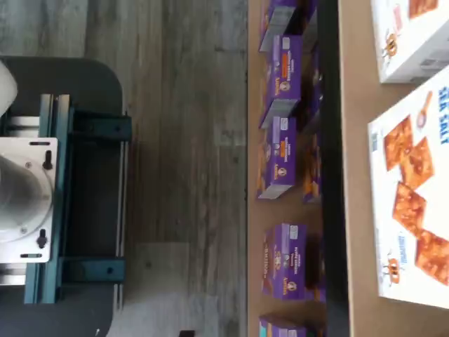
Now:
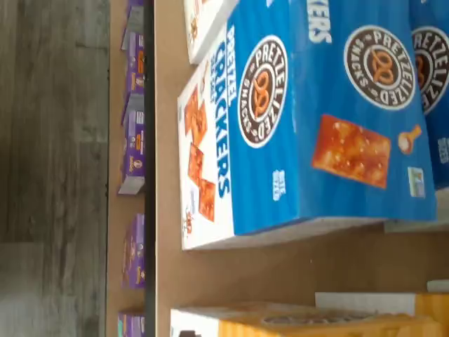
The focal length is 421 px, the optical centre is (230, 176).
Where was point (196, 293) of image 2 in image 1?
out of view
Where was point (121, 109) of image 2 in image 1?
[259, 112]
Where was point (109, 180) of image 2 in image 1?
[248, 184]
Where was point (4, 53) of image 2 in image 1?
[151, 63]
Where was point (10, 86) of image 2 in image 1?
[158, 94]
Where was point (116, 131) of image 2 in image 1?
[255, 135]
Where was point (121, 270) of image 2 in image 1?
[261, 275]
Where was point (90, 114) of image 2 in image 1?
[229, 118]
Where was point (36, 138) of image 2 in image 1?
[181, 143]
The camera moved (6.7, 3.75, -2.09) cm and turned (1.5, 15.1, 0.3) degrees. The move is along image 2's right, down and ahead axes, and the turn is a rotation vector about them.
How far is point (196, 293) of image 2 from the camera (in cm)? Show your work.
Same point in image 1: out of view, so can't triangulate
Estimated depth ≈ 35.6 cm
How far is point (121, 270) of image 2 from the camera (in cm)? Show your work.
Same point in image 1: (261, 275)
Lens distortion: small
Corrected for the turn = (261, 275) rotated by (-1.5, -15.1, -0.3) degrees = (149, 289)
Shift in x = 149 - 121 = 28 px
Pixels from centre = 149 - 230 = -81 px
Depth = (focal length × move right - pixels from centre × move ahead) / shift = (421 × 6.7 - (-81) × (-2.09)) / 28 = (2820.7 - 169.29) / 28 = 2651.41 / 28 = 94.7 cm
